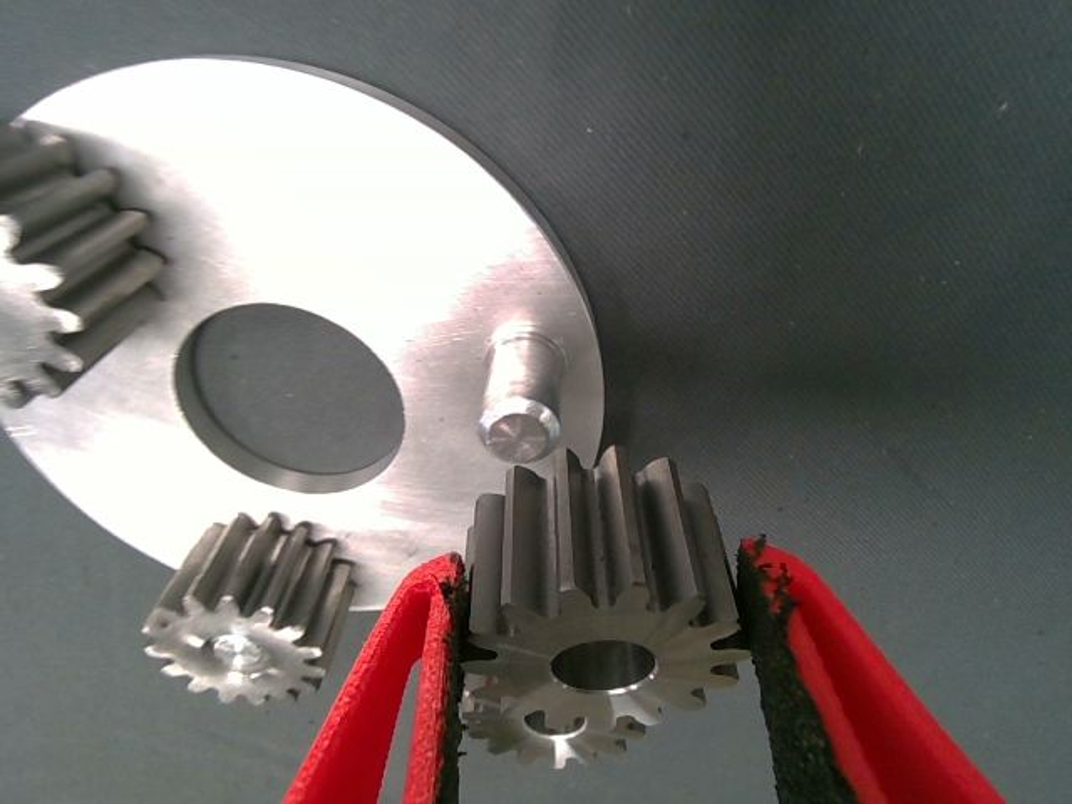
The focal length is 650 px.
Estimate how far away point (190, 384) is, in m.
0.143
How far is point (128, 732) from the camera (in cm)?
22.9
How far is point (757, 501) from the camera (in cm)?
16.3
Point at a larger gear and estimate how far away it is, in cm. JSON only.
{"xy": [605, 612], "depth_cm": 8.0}
